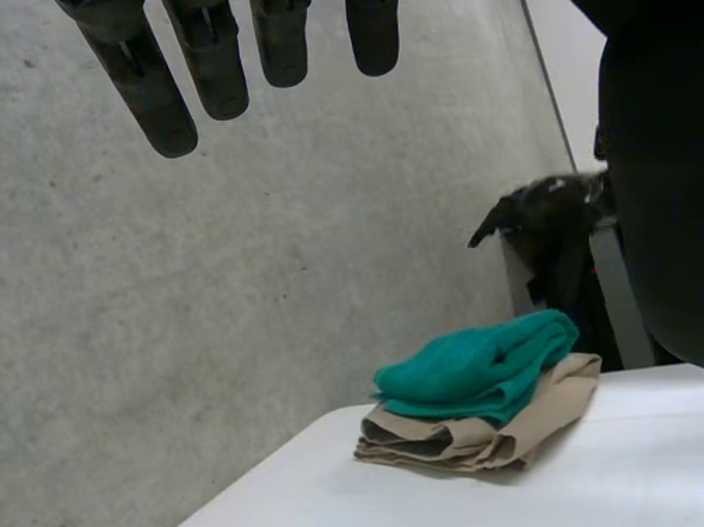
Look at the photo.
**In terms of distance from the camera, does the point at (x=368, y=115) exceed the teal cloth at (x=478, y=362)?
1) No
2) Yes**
2

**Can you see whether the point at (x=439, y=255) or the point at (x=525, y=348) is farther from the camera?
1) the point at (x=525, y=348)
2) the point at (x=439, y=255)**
2

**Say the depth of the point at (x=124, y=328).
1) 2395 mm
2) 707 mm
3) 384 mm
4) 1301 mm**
2

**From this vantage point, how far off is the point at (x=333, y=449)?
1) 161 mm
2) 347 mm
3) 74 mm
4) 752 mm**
4

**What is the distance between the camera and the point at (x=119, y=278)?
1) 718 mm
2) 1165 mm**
1

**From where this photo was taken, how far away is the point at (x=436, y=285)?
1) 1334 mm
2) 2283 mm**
1

